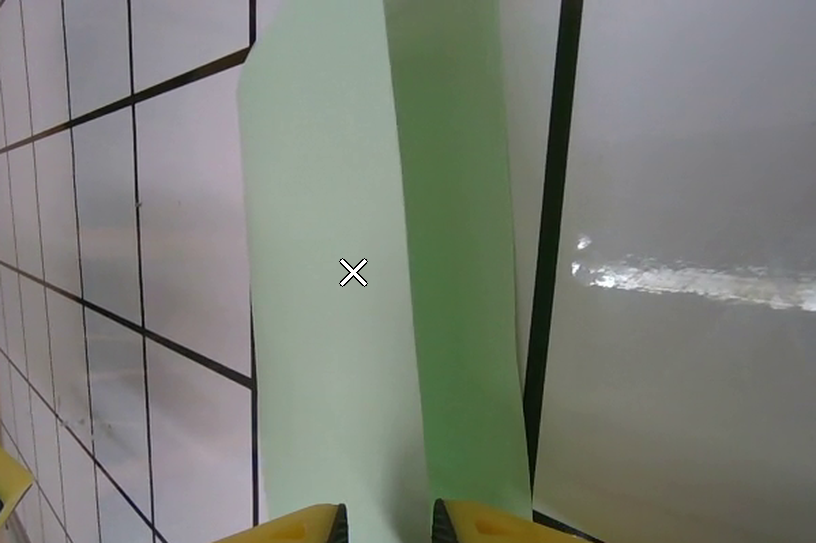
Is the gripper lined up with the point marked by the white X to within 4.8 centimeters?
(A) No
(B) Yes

(B)

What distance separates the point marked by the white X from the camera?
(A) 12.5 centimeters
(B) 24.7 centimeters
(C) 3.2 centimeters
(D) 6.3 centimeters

(A)

